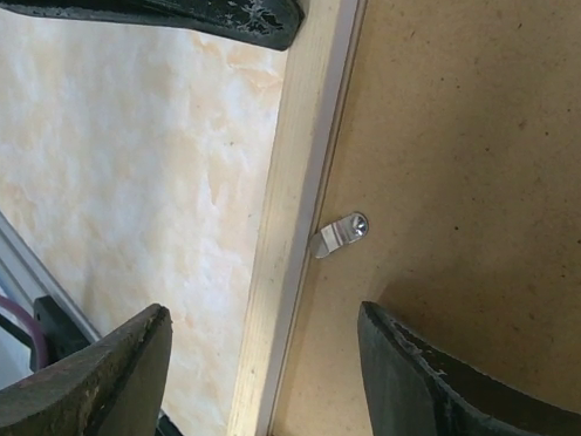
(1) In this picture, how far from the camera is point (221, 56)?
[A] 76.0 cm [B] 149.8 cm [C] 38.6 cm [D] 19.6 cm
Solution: D
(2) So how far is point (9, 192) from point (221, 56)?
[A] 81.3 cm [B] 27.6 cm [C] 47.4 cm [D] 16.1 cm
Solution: B
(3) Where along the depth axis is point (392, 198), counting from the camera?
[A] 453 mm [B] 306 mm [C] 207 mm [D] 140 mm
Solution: D
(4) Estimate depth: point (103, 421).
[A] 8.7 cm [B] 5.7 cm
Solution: A
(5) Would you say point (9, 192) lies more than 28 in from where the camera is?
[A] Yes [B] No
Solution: B
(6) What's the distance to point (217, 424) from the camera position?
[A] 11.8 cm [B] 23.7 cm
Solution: B
